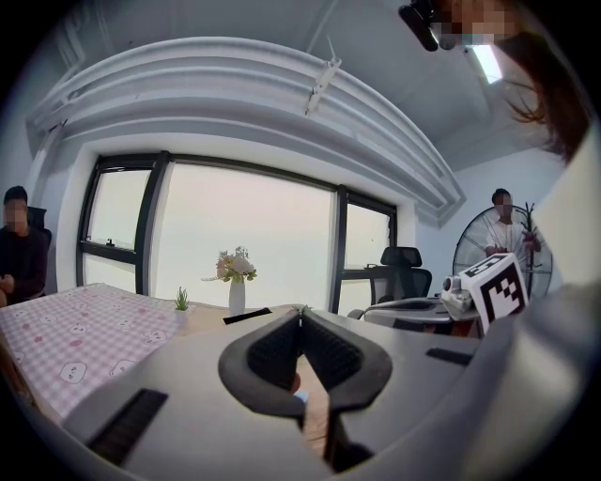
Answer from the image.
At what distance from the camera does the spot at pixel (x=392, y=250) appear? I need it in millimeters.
Around 1147mm.
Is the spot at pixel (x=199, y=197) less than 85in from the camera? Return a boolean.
True
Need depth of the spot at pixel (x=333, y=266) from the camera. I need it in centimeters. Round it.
Roughly 133cm from the viewpoint.
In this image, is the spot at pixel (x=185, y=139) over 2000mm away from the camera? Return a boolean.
False
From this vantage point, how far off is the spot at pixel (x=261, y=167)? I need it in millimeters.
Its depth is about 1128mm.
